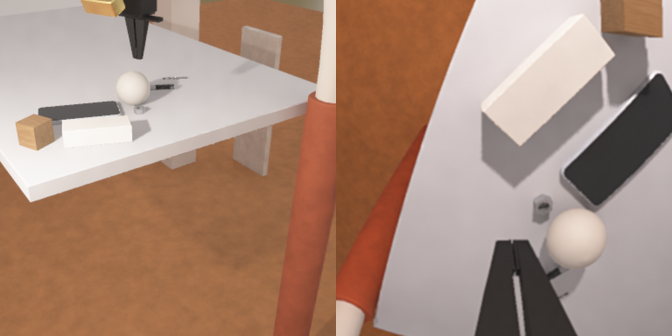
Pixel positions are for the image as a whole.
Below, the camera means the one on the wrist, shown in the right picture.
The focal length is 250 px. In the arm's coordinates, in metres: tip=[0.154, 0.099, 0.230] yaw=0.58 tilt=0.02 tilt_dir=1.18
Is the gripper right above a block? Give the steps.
Block: pixel (547, 79)
Spot straight below the gripper: (494, 144)
Gap right in the image ~ 0.038 m
Gap up in the image ~ 0.066 m
Image right, in the arm's axes = (cos(yaw), sin(yaw)) = (cos(0.58), sin(0.58)) = (0.836, 0.548)
Image up, in the arm's axes = (-sin(yaw), cos(yaw)) = (-0.548, 0.836)
Move = gap right * image right + gap up * image up = 0.038 * (0.836, 0.548) + 0.066 * (-0.548, 0.836) = (-0.004, 0.076) m
Target = tip + move = (0.154, 0.099) + (-0.004, 0.076) = (0.150, 0.175) m
Length of the move = sqrt((-0.004)**2 + 0.076**2) = 0.076 m
Lined up (within 0.02 m)? 0.076 >= 0.02, so no
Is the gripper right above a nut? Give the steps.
Nut: pixel (543, 208)
Spot straight below the gripper: (494, 144)
Gap right in the image ~ 0.056 m
Gap up in the image ~ -0.074 m
Image right, in the arm's axes = (cos(yaw), sin(yaw)) = (cos(0.58), sin(0.58)) = (0.836, 0.548)
Image up, in the arm's axes = (-sin(yaw), cos(yaw)) = (-0.548, 0.836)
Move = gap right * image right + gap up * image up = 0.056 * (0.836, 0.548) + (-0.074) * (-0.548, 0.836) = (0.087, -0.031) m
Target = tip + move = (0.154, 0.099) + (0.087, -0.031) = (0.241, 0.068) m
Length of the move = sqrt(0.087**2 + (-0.031)**2) = 0.092 m
Lined up (within 0.02 m)? 0.092 >= 0.02, so no
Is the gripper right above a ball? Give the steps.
Ball: pixel (576, 238)
Spot straight below the gripper: (494, 144)
Gap right in the image ~ 0.077 m
Gap up in the image ~ -0.073 m
Image right, in the arm's axes = (cos(yaw), sin(yaw)) = (cos(0.58), sin(0.58)) = (0.836, 0.548)
Image up, in the arm's axes = (-sin(yaw), cos(yaw)) = (-0.548, 0.836)
Move = gap right * image right + gap up * image up = 0.077 * (0.836, 0.548) + (-0.073) * (-0.548, 0.836) = (0.104, -0.019) m
Target = tip + move = (0.154, 0.099) + (0.104, -0.019) = (0.258, 0.080) m
Length of the move = sqrt(0.104**2 + (-0.019)**2) = 0.106 m
Lined up (within 0.02 m)? 0.106 >= 0.02, so no
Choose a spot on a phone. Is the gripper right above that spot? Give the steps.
Phone: pixel (624, 140)
Spot straight below the gripper: (494, 144)
Gap right in the image ~ 0.134 m
Gap up in the image ~ 0.008 m
Image right, in the arm's axes = (cos(yaw), sin(yaw)) = (cos(0.58), sin(0.58)) = (0.836, 0.548)
Image up, in the arm's axes = (-sin(yaw), cos(yaw)) = (-0.548, 0.836)
Move = gap right * image right + gap up * image up = 0.134 * (0.836, 0.548) + 0.008 * (-0.548, 0.836) = (0.108, 0.080) m
Target = tip + move = (0.154, 0.099) + (0.108, 0.080) = (0.262, 0.179) m
Length of the move = sqrt(0.108**2 + 0.080**2) = 0.134 m
Lined up (within 0.02 m)? 0.134 >= 0.02, so no
